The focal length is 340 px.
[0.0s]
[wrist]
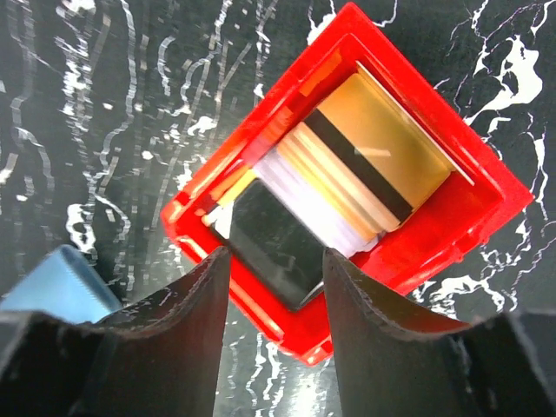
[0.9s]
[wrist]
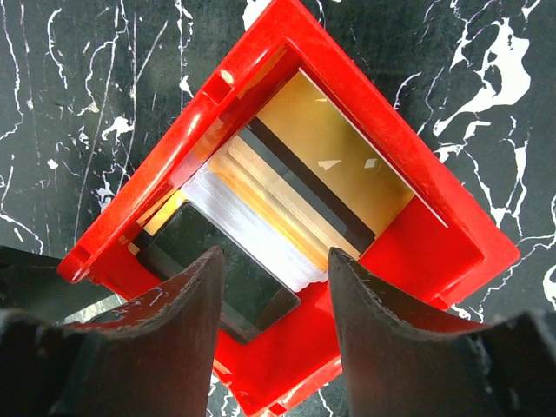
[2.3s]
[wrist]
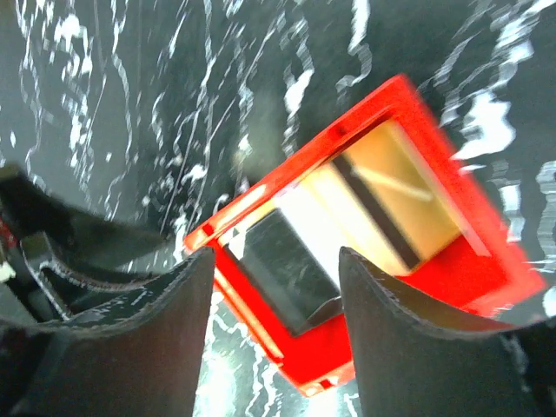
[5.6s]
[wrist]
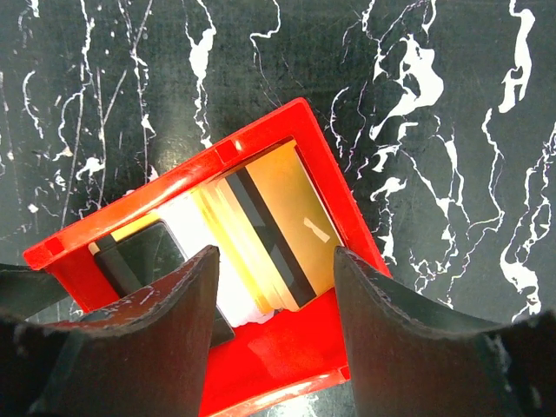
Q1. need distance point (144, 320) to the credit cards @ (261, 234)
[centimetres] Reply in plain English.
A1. About 11 cm.

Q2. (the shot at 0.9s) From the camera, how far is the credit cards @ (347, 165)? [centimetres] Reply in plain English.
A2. The credit cards @ (347, 165) sits about 17 cm away.

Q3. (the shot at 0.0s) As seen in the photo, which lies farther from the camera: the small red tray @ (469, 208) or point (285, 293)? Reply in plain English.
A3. Point (285, 293) is more distant.

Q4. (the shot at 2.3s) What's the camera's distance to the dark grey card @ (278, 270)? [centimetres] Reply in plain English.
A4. 25 cm or so.

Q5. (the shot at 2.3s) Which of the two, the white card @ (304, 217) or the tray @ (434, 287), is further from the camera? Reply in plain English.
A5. The white card is the more distant one.

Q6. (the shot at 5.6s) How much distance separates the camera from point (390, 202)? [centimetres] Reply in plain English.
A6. 21 cm.

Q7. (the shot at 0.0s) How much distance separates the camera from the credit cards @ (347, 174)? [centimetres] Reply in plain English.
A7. It's about 21 cm away.

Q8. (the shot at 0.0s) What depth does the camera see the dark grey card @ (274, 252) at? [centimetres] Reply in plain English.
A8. Somewhere near 23 cm.

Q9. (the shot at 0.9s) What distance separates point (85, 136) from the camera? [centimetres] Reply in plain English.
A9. About 20 cm.

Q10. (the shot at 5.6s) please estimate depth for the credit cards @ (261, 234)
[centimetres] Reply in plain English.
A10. I'd say 18 cm.

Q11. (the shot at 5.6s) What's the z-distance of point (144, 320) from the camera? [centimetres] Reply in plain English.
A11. Depth: 7 cm.

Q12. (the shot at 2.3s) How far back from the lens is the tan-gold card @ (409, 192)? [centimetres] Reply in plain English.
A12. 21 cm.

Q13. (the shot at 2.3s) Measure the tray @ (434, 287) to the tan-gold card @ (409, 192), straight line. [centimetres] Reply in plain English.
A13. It comes to 6 cm.

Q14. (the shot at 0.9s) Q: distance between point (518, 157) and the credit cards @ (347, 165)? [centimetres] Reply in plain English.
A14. My estimate is 10 cm.

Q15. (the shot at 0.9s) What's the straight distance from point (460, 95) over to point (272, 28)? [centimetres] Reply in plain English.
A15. Just about 12 cm.

